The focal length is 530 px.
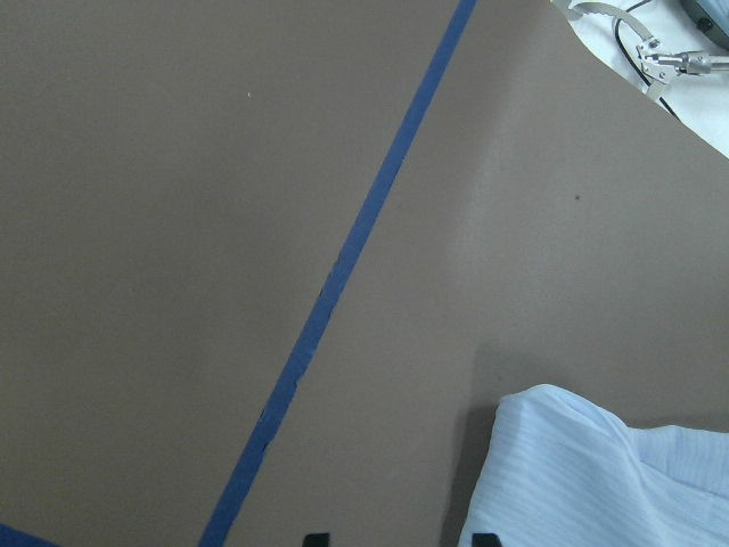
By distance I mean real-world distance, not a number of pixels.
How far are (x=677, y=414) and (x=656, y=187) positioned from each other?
6.16 inches

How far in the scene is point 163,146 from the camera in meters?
0.250

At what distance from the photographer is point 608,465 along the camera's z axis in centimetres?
30.5

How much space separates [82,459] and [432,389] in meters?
0.161

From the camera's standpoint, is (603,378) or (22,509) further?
(603,378)

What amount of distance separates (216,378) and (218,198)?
0.279 feet

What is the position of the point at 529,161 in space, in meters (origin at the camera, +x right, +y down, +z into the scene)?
(0.104, -0.073, 0.336)

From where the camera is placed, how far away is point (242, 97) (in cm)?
27.1

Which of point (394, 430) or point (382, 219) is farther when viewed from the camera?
point (382, 219)

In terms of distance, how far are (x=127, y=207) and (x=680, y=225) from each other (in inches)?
14.16

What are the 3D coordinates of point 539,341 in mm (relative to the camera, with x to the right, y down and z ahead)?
(101, 37, 308)

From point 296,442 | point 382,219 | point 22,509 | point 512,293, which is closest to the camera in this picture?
point 22,509

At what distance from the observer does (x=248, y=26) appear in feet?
0.926

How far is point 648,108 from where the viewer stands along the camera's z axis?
0.392m

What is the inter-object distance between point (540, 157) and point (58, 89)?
27.1 cm

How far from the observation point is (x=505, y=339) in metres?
0.299

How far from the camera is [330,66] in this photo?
0.970 ft

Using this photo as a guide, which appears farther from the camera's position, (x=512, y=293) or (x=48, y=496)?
(x=512, y=293)

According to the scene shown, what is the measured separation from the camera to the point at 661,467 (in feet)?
1.051

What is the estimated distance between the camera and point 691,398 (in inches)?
13.49

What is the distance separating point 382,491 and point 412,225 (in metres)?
0.138

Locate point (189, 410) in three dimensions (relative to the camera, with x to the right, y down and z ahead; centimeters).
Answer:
(-7.6, 5.8, 22.9)

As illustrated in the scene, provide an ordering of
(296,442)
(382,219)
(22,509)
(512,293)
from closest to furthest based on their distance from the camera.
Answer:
(22,509)
(296,442)
(382,219)
(512,293)
